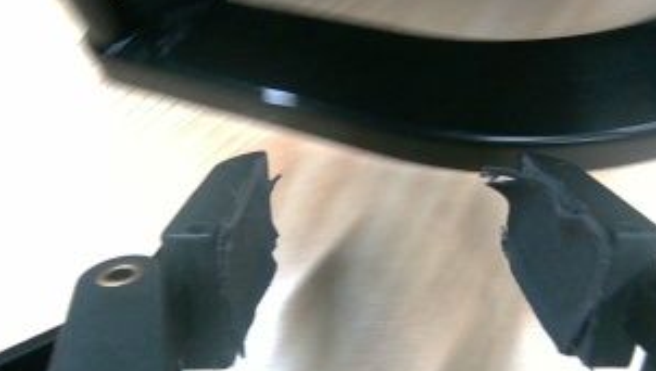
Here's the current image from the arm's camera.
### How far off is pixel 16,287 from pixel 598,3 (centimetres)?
Approximately 19.8 cm.

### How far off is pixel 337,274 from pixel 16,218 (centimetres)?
Approximately 9.6 cm.

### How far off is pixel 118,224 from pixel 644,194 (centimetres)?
Approximately 14.1 cm.

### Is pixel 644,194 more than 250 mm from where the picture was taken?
No

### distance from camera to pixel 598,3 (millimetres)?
155 mm.

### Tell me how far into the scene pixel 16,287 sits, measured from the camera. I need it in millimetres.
Close to 129 mm.

